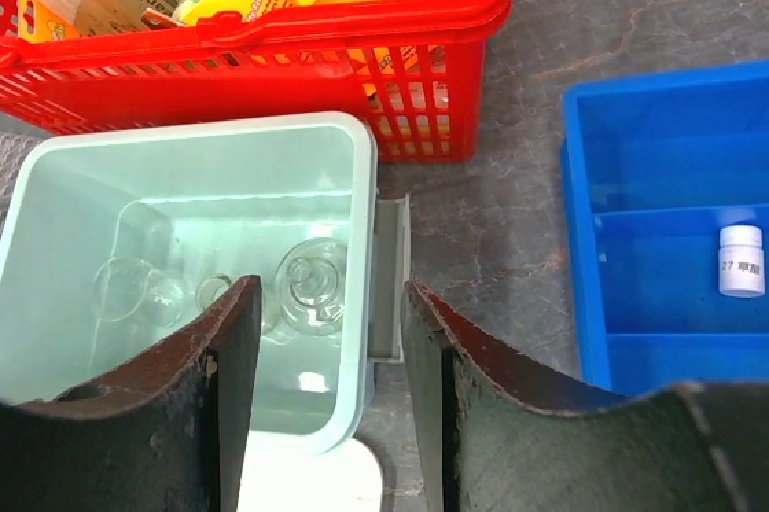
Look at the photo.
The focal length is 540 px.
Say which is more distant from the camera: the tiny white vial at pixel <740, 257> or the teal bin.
The teal bin.
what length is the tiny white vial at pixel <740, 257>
Approx. 1.9 inches.
